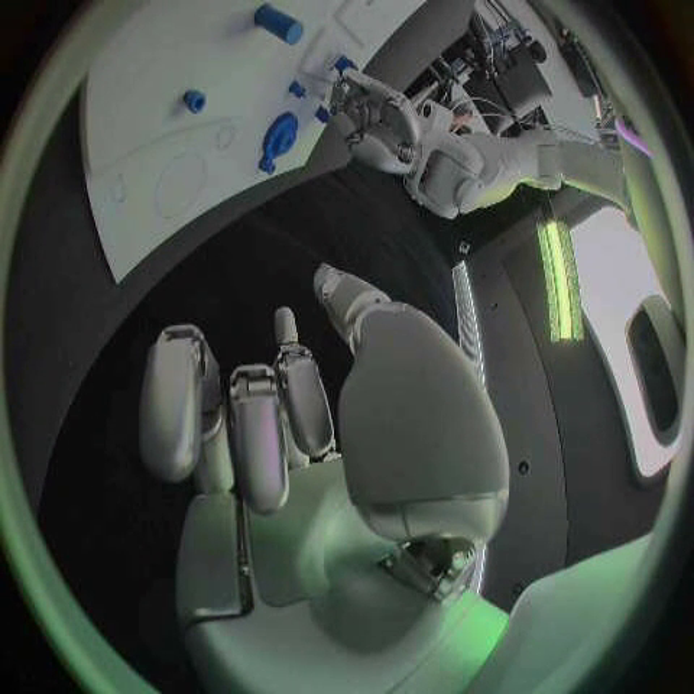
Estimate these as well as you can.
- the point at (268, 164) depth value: 8.9 inches.
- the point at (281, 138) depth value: 7.8 inches.
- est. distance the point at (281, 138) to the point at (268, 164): 1.5 inches.
